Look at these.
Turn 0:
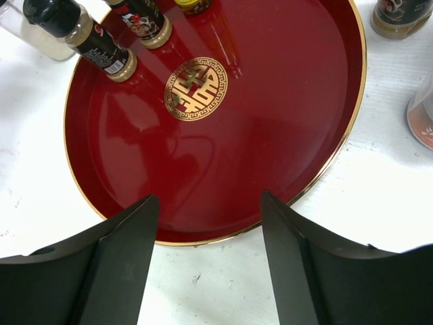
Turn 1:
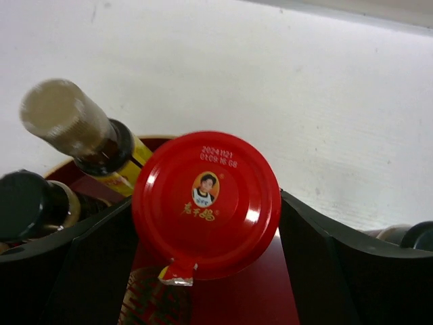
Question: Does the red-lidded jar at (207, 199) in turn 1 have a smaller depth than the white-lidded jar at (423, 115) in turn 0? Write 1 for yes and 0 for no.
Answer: 1

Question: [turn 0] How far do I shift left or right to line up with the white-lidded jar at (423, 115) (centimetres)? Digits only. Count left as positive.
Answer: -13.7

